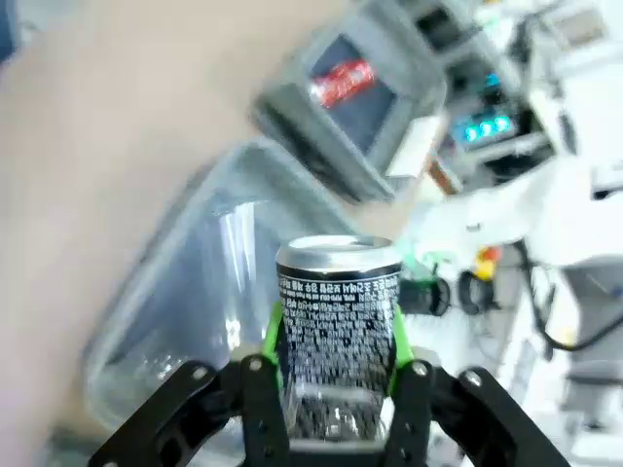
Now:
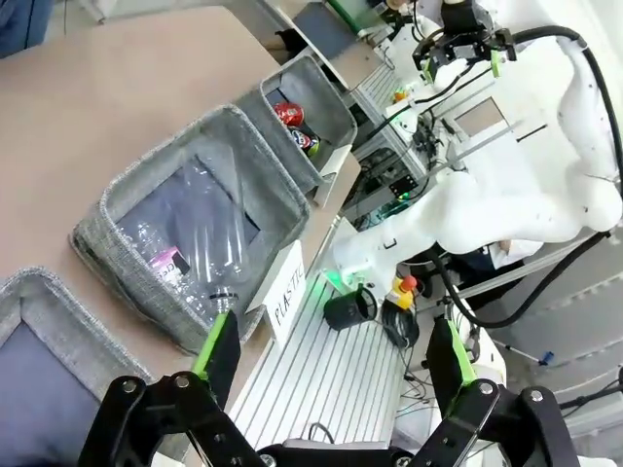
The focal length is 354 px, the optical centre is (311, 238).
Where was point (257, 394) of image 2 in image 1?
hidden
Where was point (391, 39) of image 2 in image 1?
out of view
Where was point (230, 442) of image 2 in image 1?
on the gripper
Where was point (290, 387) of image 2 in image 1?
hidden
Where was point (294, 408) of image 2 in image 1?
hidden
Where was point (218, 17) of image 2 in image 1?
out of view
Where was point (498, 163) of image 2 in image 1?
[601, 91]
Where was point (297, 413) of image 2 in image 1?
hidden
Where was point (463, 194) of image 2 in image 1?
[571, 196]
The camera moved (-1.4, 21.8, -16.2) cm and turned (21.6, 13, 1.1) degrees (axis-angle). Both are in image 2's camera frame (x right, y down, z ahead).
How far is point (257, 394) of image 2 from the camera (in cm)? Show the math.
Same point in image 1: hidden, so can't triangulate
Depth by eye ≈ 59.8 cm
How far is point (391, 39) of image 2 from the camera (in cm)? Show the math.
Same point in image 1: out of view, so can't triangulate
Depth by eye ≈ 233.7 cm
